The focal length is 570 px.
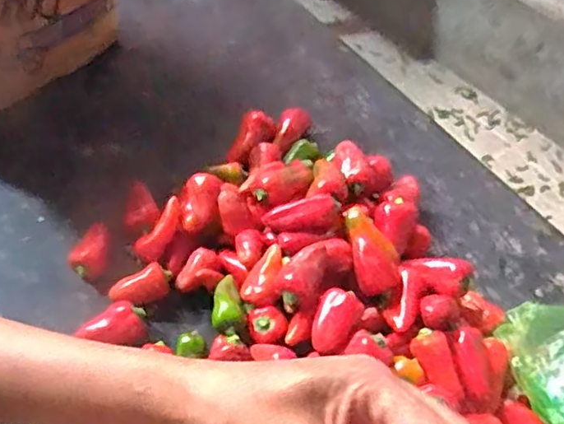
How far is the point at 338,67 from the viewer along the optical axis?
1.11 meters

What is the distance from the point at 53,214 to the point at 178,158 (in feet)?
0.73

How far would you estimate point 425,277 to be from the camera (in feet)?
2.43

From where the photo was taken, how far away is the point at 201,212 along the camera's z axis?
0.76m

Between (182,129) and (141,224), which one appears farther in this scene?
(182,129)

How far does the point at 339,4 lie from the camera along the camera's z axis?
2302 mm

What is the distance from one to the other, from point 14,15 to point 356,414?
2.482 feet

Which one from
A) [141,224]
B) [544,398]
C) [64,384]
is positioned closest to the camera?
[64,384]

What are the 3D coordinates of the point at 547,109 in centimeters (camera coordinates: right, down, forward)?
(80.1, -30.8, 206.0)

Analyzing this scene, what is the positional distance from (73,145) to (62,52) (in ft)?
0.47

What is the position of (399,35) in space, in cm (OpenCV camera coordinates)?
(39.5, -62.7, 229.4)

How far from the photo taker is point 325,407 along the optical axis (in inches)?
9.85

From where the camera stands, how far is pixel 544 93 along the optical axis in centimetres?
204.1

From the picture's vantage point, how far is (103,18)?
2.970 feet

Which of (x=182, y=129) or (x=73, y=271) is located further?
(x=182, y=129)

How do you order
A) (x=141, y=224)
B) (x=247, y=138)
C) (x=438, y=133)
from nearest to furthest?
(x=141, y=224), (x=247, y=138), (x=438, y=133)

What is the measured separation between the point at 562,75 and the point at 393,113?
4.001ft

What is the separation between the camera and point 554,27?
1.92 meters

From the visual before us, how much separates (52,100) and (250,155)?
33.2 cm

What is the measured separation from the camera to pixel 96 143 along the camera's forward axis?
0.89 m

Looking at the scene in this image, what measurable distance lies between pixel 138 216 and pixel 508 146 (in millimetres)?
1599

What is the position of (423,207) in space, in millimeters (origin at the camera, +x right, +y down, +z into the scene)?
(197, -2, 906)

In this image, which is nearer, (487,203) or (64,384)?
(64,384)
